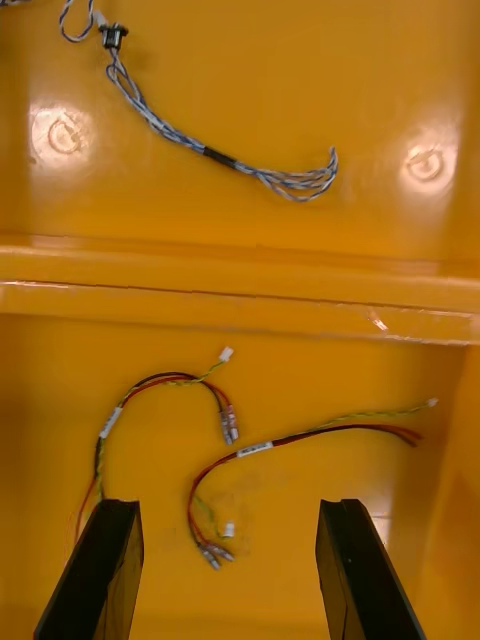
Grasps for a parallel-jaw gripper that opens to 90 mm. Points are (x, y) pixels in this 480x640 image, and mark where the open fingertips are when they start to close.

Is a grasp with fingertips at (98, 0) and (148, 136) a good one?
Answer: Yes

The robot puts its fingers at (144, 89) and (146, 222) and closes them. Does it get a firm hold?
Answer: No

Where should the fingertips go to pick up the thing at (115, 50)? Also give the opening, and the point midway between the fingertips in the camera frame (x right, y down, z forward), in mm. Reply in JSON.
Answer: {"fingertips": [[101, 4], [150, 130]], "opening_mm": 67, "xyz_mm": [-57, -135, 211]}

